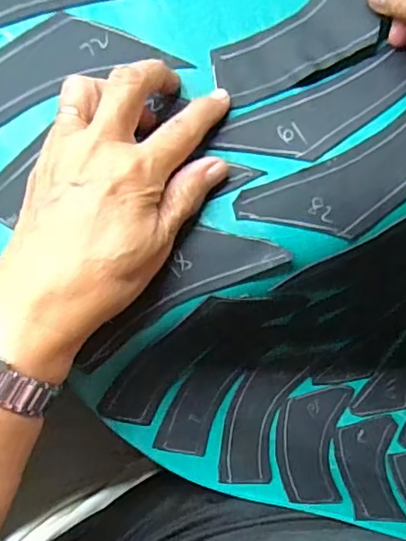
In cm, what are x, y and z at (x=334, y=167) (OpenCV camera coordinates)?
(7.4, -5.6, 32.2)

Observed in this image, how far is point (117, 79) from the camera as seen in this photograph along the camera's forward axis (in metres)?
0.30

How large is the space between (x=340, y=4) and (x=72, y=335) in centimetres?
24.0

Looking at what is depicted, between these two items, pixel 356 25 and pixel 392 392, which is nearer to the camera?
pixel 356 25

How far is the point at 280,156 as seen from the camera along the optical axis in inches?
12.89

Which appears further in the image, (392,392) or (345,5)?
(392,392)

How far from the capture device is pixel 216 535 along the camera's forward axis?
30.8 centimetres

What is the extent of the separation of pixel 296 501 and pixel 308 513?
0.50 inches

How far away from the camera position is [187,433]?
0.35 meters

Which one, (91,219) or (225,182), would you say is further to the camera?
(225,182)

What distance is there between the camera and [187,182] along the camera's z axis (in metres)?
0.31

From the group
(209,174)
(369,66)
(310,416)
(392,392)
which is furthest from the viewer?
(392,392)

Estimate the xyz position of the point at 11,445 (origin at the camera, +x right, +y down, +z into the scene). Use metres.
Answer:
(-0.091, 0.084, 0.268)

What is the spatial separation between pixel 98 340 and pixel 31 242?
67mm

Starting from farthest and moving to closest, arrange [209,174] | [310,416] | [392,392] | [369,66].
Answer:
[392,392] > [310,416] > [369,66] > [209,174]

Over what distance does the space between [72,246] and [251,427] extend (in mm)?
183

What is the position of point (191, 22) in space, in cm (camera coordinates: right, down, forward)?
(-0.5, -14.0, 34.9)

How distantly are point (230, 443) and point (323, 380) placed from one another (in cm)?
10.3

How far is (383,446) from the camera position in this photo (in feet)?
1.33

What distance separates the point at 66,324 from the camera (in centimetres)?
26.7

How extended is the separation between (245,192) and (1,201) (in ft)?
0.44

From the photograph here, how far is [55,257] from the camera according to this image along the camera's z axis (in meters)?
0.28

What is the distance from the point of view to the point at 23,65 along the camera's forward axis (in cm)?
34.1
